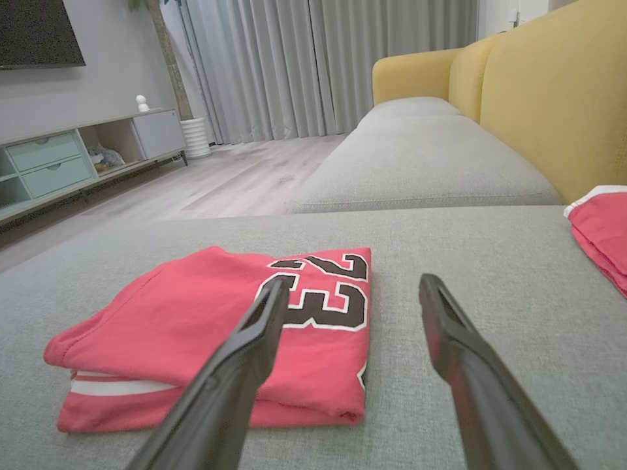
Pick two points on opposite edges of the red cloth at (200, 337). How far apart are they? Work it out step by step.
Actual span ≈ 21.9 cm
Edges: (50, 342), (368, 333)
Apparent span = sqrt((368 - 50)^2 + (342 - 333)^2) = 318 px
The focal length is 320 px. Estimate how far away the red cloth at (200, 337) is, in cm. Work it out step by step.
Depth = focal length * actual span / apparent span = 320 * 21.9 / 318 = 22.0 cm
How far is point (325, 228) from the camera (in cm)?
41.2
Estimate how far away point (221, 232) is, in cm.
44.7
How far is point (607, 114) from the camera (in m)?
0.504
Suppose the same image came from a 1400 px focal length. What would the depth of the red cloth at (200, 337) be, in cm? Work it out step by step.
Depth = focal length * actual span / apparent span = 1400 * 21.9 / 318 = 96.4 cm
